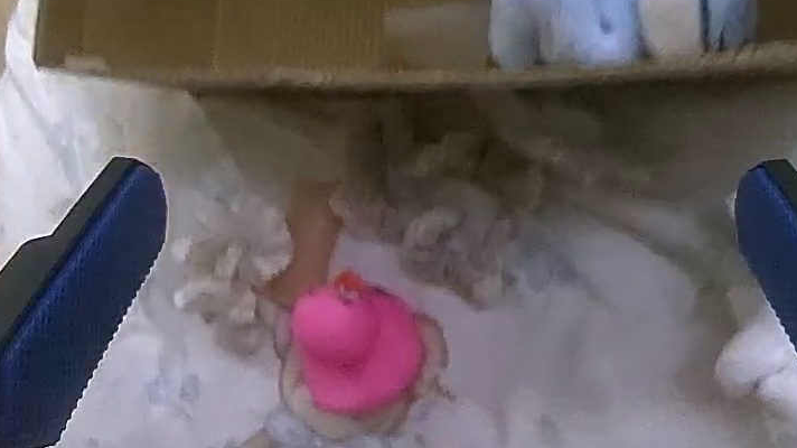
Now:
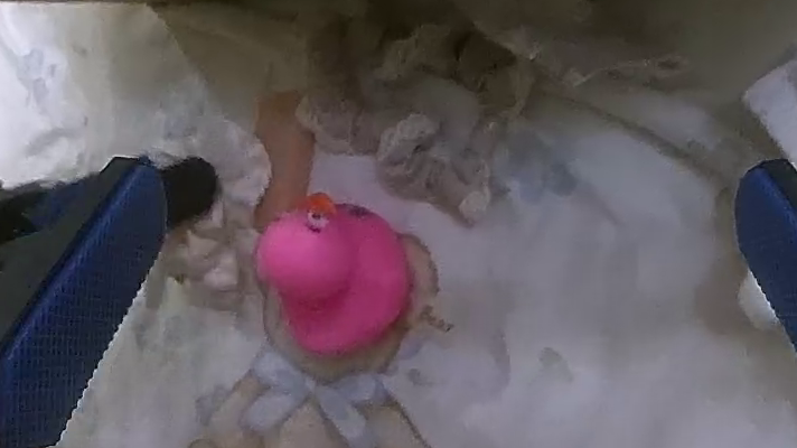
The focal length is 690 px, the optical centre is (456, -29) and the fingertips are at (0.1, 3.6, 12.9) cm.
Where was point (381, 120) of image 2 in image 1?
[407, 212]
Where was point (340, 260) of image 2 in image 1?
[363, 329]
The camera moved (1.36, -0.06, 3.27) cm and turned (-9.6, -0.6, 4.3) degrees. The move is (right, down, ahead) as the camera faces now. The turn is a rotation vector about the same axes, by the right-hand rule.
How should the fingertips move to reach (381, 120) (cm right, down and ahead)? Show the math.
Same point in image 1: (407, 212)
Lens distortion: small
With the camera's turn undone = (407, 212) rotated by (9.6, 0.6, -4.3) degrees = (429, 91)
Disparity in x = 429 - 381 = 48 px
Pixels from centre = 429 - 456 = -27 px
Depth = (focal length * move right - pixels from centre * move ahead) / disparity = (690 * 1.36 - (-27) * 3.27) / 48 = (938.4 - (-88.29)) / 48 = 1026.69 / 48 = 21.4 cm
Right of the camera = (x - centre x) * depth / focal length = (381 - 456) * 21.4 / 690 = -2.3 cm
Down from the camera = (y - centre y) * depth / focal length = (120 - (-29)) * 21.4 / 690 = 4.6 cm
From the fingertips = (right, down, depth) - fingertips = (-2.3, 4.6, 21.4) - (0.1, 3.6, 12.9) = (-2.4, 1.0, 8.5) cm
Between the fingers? no
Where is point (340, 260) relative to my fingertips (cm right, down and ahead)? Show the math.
Same point in image 1: (363, 329)
Lens distortion: too large to triangulate
Estimated depth ≈ 18.0 cm
Right of the camera ≈ -3.3 cm
Down from the camera ≈ 8.1 cm
From the fingertips = (right, down, depth) - fingertips = (-3.3, 8.1, 18.0) - (0.1, 3.6, 12.9) = (-3.4, 4.5, 5.1) cm
Between the fingers? no
